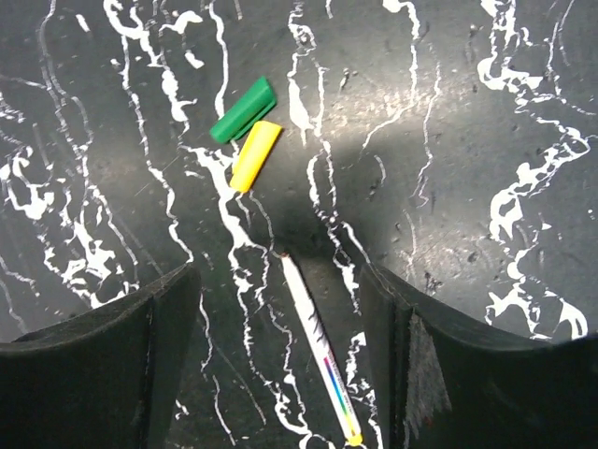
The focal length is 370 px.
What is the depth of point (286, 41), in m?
0.19
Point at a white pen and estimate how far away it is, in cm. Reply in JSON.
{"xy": [304, 304], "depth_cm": 22.2}
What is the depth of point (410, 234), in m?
0.21
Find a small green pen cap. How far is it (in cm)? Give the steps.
Pixel: (258, 100)
Opposite edges: (218, 141), (271, 87)
Size in pixels = sqrt((271 - 218)^2 + (141 - 87)^2) = 76 px
True size ≈ 4.1 cm
Distance from the camera = focal length * true size / size in pixels = 370 * 4.1 / 76 = 20.0 cm
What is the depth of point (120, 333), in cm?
7.8
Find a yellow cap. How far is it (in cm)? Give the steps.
Pixel: (264, 133)
Opposite edges: (234, 189), (270, 122)
Size in pixels = sqrt((270 - 234)^2 + (189 - 122)^2) = 76 px
True size ≈ 4.1 cm
Distance from the camera = focal length * true size / size in pixels = 370 * 4.1 / 76 = 20.0 cm
